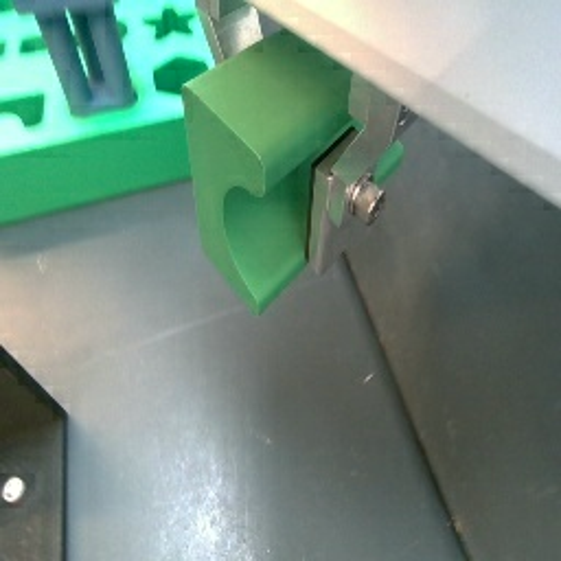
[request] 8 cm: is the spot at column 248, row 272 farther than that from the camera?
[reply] yep
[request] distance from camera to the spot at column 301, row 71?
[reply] 10.8 cm
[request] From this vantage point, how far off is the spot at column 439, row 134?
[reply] 22.9 cm
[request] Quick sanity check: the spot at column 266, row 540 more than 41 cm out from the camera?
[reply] nope
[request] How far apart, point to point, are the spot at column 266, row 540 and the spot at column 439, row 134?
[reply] 21.9 cm
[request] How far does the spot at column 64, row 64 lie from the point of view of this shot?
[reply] 24.3 cm
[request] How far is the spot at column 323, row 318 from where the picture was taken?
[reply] 25.1 cm
